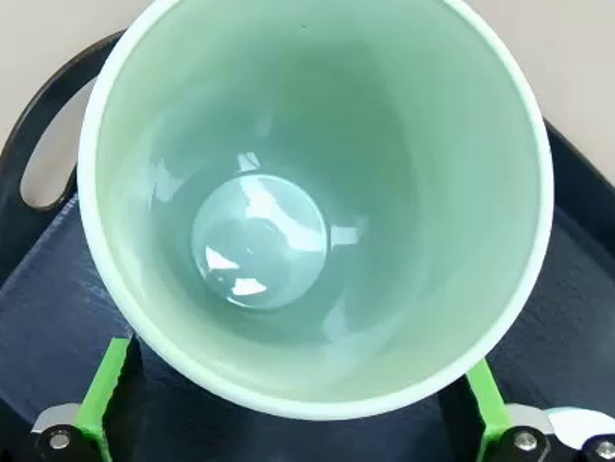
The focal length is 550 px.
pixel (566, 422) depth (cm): 20.8
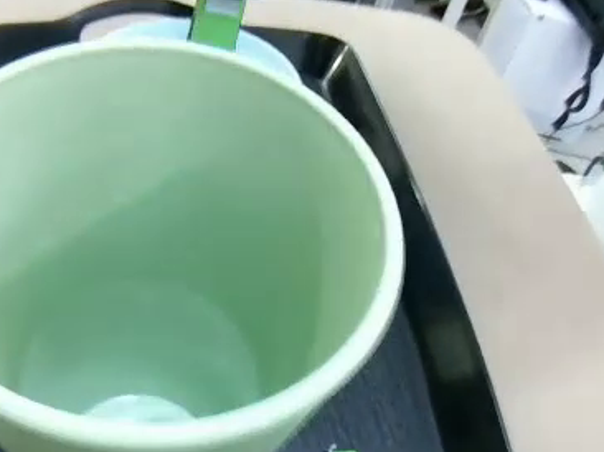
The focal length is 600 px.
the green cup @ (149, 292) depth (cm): 17.5
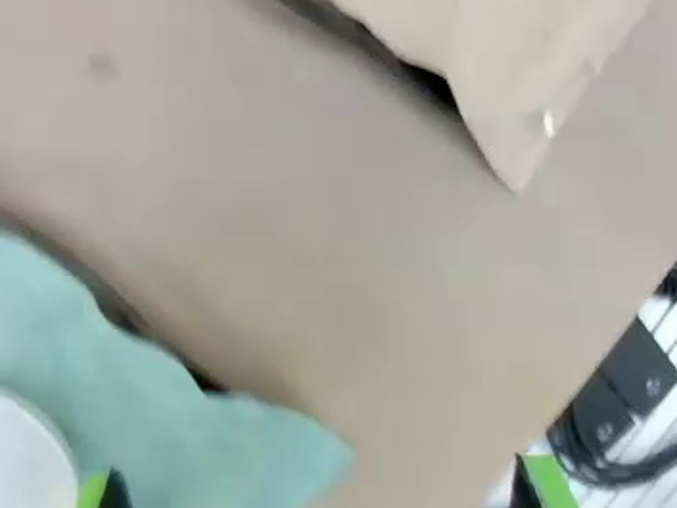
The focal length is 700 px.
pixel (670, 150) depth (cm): 42.0
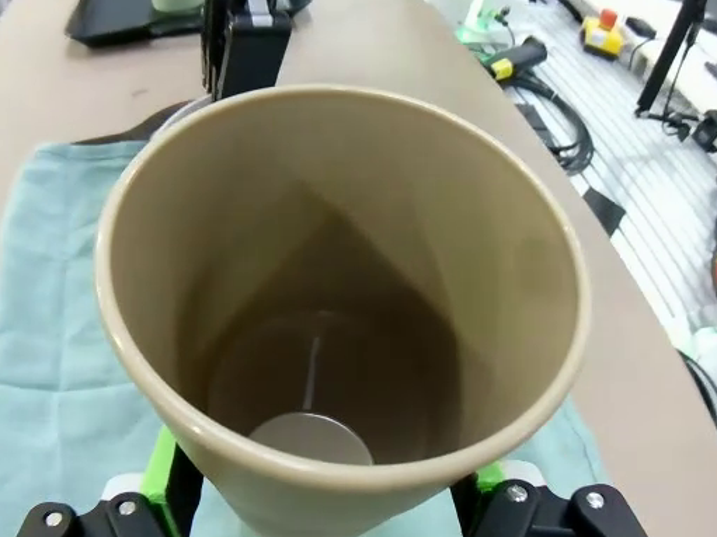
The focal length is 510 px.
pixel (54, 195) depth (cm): 32.2
